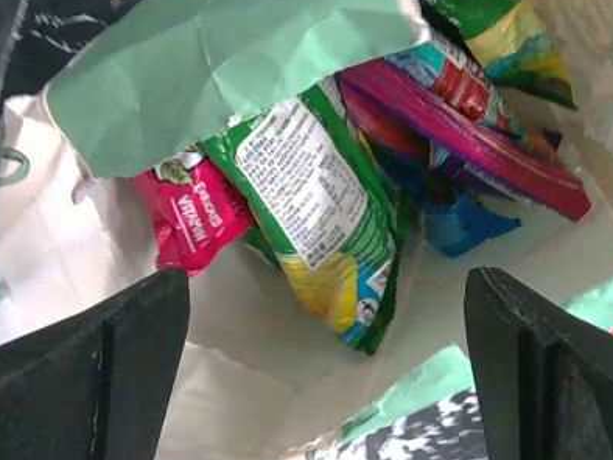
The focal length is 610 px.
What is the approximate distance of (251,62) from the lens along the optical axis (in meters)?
0.143

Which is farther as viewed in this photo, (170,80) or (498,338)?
(170,80)

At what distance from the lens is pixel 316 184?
21.9cm

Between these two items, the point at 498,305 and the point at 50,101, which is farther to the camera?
the point at 50,101

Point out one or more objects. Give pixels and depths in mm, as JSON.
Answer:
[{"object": "paper bag", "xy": [251, 0], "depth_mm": 149}]

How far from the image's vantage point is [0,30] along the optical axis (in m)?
0.282

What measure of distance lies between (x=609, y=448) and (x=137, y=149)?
0.134 meters

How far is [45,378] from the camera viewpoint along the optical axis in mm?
83

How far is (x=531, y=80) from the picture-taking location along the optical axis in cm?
24.7

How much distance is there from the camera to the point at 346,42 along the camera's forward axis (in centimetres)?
13.4

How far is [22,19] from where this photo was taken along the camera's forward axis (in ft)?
0.940

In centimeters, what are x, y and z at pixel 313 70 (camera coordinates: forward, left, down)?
(13.8, -0.2, -3.6)

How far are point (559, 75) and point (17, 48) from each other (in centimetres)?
24.0

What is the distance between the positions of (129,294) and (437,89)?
0.525ft

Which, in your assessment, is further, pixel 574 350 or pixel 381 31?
pixel 381 31

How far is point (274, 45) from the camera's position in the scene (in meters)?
0.140

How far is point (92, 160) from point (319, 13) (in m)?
0.079

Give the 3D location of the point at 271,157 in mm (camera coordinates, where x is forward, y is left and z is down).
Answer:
(208, 12, -24)
